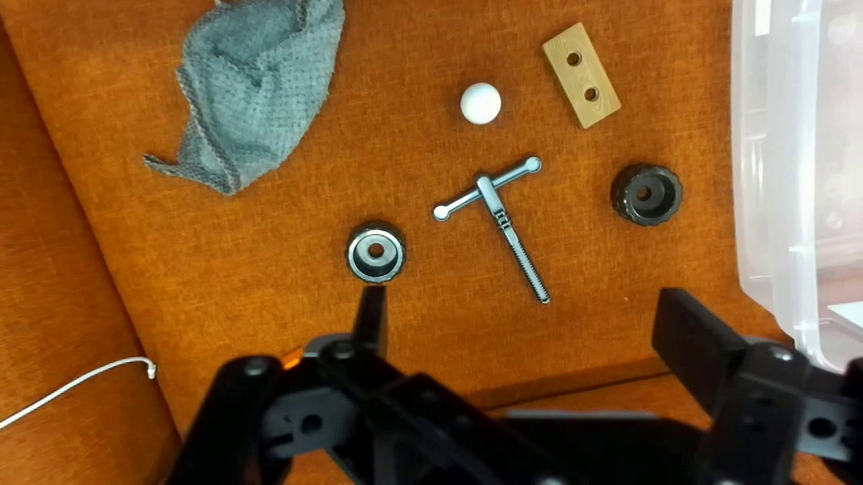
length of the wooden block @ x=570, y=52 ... 0.087 m
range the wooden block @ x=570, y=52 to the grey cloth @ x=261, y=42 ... 0.277 m
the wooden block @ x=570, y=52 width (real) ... 0.040 m
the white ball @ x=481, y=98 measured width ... 0.036 m
